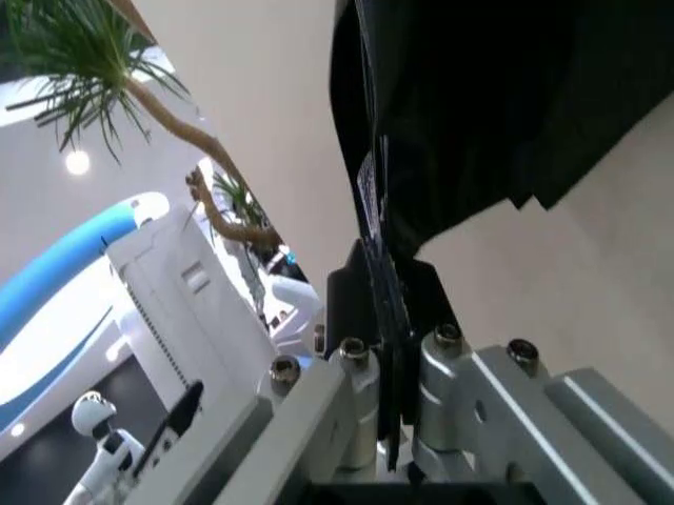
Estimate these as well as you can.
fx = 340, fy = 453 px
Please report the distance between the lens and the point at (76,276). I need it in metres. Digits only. 3.689
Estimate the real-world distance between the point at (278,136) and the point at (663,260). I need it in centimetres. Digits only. 49.3
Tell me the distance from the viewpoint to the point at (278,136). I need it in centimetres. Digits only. 56.5
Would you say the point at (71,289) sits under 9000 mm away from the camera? Yes.
